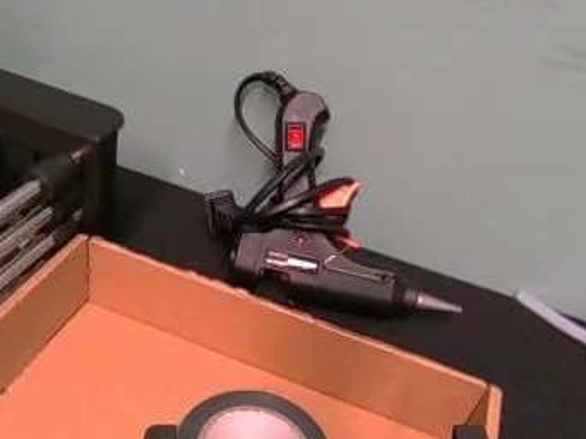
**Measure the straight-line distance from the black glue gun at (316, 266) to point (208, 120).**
4.6 in.

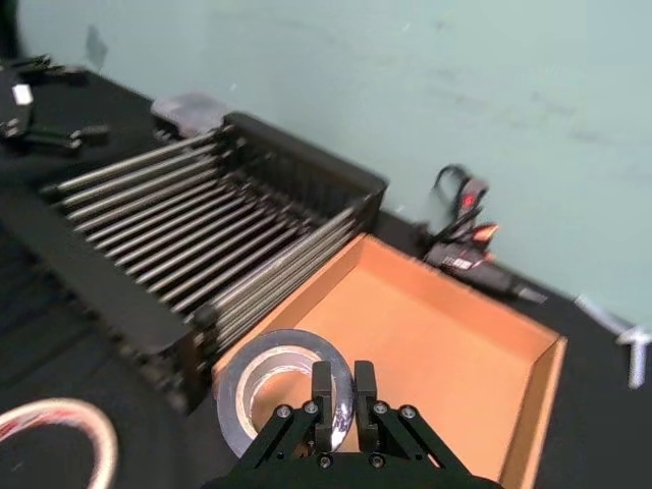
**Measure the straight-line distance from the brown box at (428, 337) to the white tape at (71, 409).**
11.0 in.

